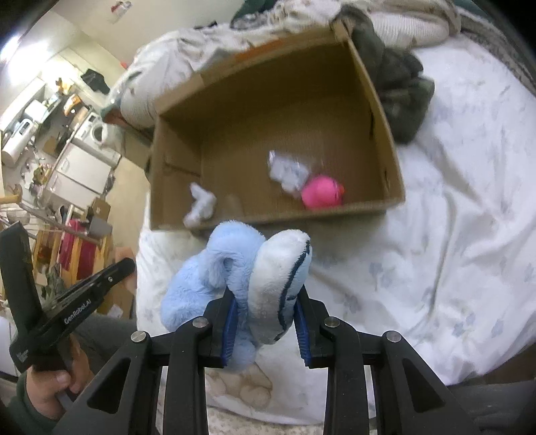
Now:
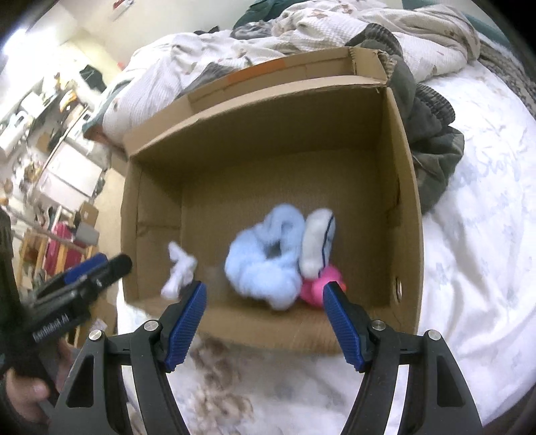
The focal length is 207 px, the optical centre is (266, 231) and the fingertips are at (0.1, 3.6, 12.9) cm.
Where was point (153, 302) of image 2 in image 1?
[177, 226]
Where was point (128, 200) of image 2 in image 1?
[157, 146]
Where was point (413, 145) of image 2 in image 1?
[386, 86]
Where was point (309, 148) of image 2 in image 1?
[303, 100]
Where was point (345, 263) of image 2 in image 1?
[339, 172]
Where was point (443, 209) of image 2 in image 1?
[423, 137]
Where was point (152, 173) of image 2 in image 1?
[176, 129]
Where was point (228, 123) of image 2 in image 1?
[234, 85]
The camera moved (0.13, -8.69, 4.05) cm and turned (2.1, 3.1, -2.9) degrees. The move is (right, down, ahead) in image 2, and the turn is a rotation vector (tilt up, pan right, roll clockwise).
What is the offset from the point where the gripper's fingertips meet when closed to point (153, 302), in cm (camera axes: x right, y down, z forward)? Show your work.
Match in image 1: (177, 226)
Lens distortion: too large to triangulate
Depth by eye ≈ 20.9 cm
Right of the camera ≈ -13.4 cm
Down from the camera ≈ 8.4 cm
Offset = (right, down, depth) − fingertips = (-13.4, 8.4, 20.9) − (0.1, 3.6, 12.9) = (-13.5, 4.8, 8.0) cm
Between the fingers? no
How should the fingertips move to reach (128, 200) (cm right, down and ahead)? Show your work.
Match in image 1: (157, 146)
Lens distortion: too large to triangulate
Depth by eye ≈ 20.8 cm
Right of the camera ≈ -16.7 cm
Down from the camera ≈ -3.8 cm
Offset = (right, down, depth) − fingertips = (-16.7, -3.8, 20.8) − (0.1, 3.6, 12.9) = (-16.8, -7.4, 7.9) cm
Between the fingers? no
